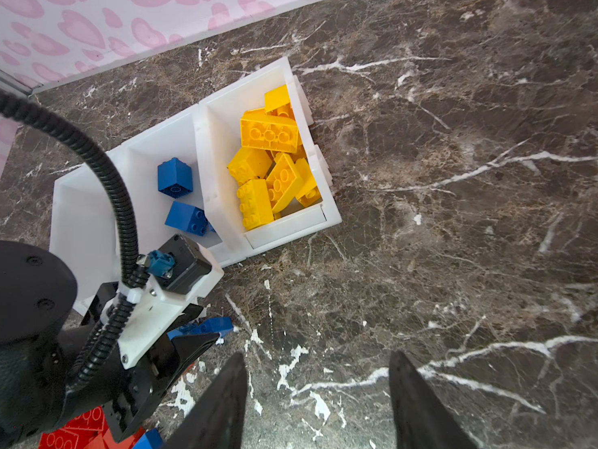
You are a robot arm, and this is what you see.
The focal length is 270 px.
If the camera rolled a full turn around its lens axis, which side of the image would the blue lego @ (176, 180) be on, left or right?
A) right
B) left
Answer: B
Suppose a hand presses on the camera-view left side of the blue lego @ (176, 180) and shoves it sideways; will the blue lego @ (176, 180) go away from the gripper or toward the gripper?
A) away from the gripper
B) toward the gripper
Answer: B
